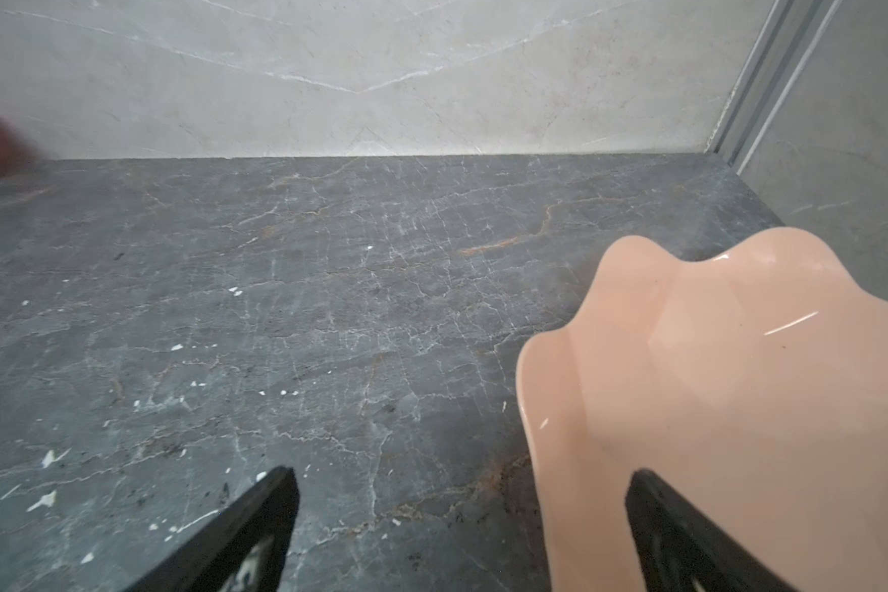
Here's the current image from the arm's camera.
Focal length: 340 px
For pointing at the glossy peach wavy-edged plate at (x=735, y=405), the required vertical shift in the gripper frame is down.
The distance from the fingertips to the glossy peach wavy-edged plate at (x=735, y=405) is 7.0 inches.
